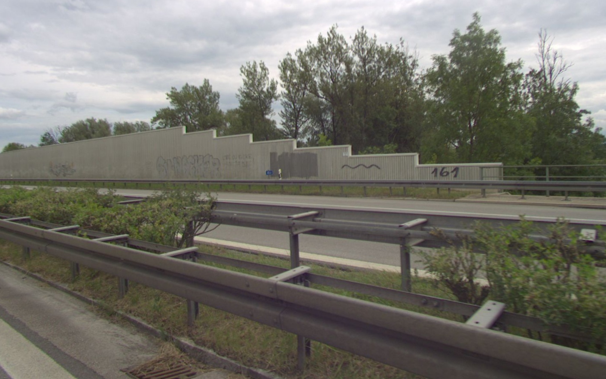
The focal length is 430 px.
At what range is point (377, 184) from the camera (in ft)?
62.3

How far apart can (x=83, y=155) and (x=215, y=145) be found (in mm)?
21903

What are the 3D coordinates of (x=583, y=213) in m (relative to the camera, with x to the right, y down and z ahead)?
(7.67, 0.62, 11.88)

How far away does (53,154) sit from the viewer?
49.2 metres

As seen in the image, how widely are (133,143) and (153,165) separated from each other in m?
3.72

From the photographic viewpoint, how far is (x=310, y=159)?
78.3 ft

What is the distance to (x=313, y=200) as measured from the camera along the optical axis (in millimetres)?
17967

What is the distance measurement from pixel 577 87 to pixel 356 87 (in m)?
22.8

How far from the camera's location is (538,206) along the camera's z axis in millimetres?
14073

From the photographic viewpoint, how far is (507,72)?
2414 centimetres

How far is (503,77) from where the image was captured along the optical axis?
23.9 m

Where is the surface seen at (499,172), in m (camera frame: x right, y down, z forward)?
(8.18, -0.70, 17.94)

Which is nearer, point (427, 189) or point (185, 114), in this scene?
point (427, 189)

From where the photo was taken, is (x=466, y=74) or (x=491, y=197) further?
(x=466, y=74)

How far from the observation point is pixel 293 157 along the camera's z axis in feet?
80.8

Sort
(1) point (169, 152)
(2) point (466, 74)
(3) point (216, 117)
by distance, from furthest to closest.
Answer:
1. (3) point (216, 117)
2. (1) point (169, 152)
3. (2) point (466, 74)

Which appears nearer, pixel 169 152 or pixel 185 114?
pixel 169 152

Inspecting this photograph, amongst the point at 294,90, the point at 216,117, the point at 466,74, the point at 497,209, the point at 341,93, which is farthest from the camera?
the point at 216,117

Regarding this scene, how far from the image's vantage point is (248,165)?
1068 inches

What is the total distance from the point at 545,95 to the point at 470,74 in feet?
31.0

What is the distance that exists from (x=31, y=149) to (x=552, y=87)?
189 ft

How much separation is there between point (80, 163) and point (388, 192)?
36.8 meters

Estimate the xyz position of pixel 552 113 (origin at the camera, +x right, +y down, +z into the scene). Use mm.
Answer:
(19071, -5661, 32677)
